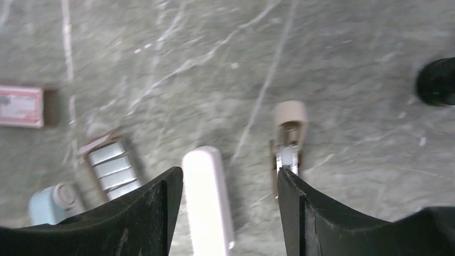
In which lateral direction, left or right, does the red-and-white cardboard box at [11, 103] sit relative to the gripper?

That's left.

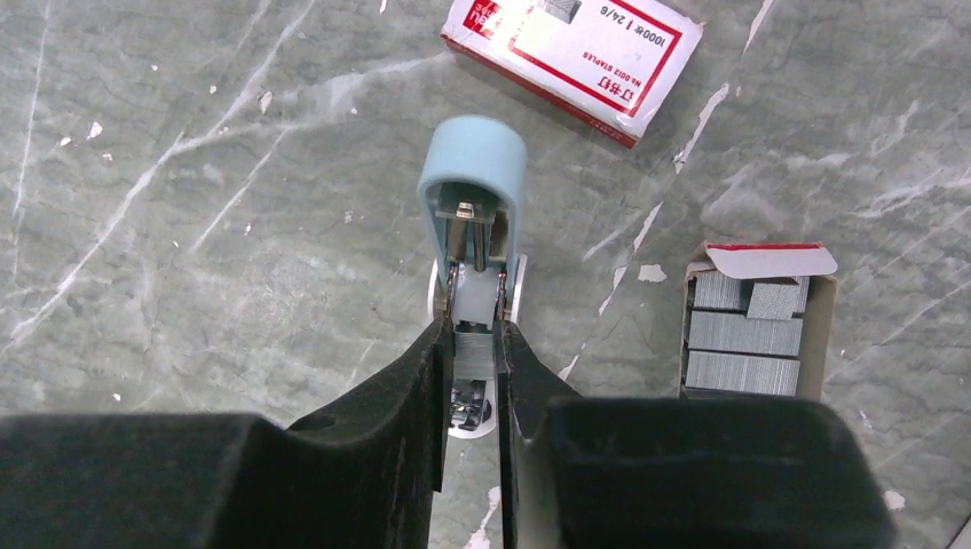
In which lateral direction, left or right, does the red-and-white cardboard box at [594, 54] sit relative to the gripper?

That's right.

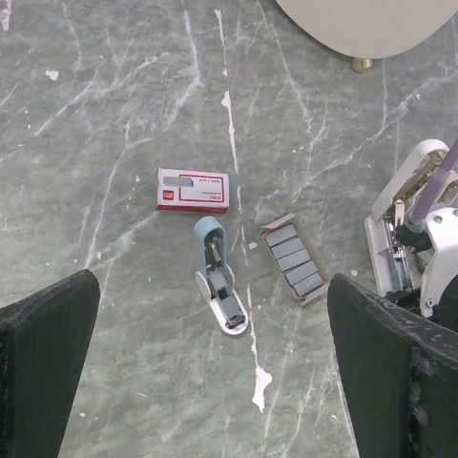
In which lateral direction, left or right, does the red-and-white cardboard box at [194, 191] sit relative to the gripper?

That's left.

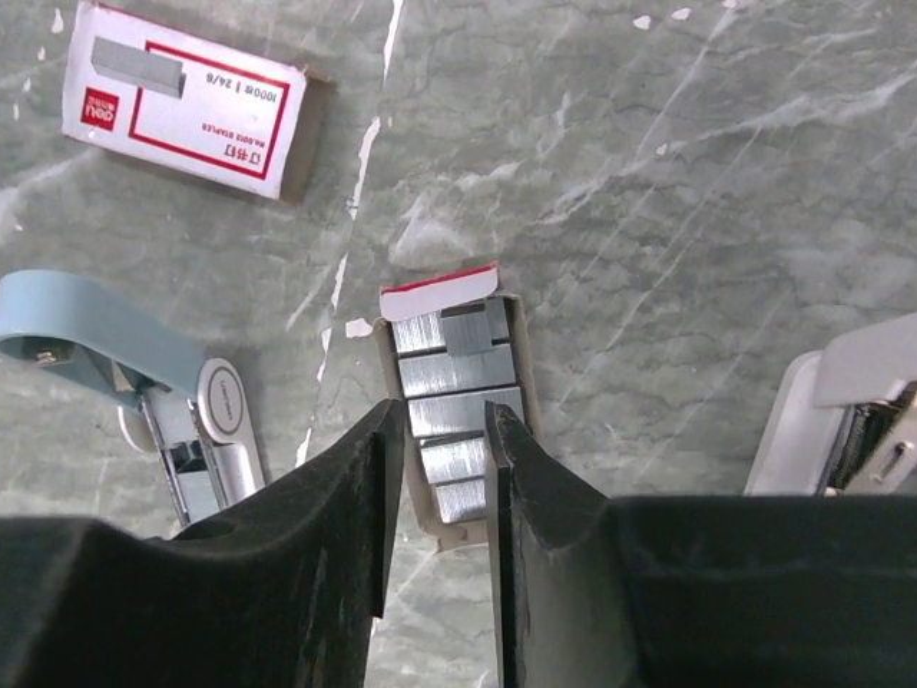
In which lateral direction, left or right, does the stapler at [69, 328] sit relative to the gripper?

That's left.

